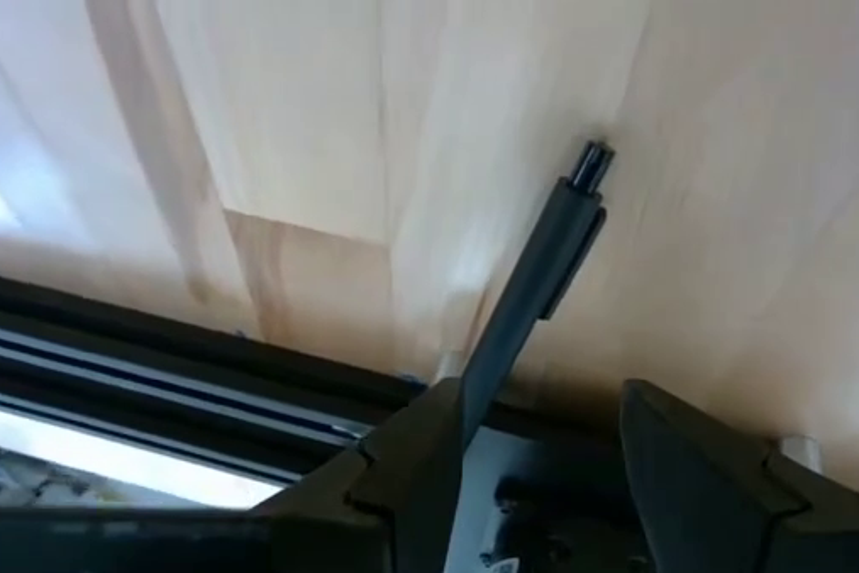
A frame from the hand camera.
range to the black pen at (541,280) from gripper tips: 0.031 m
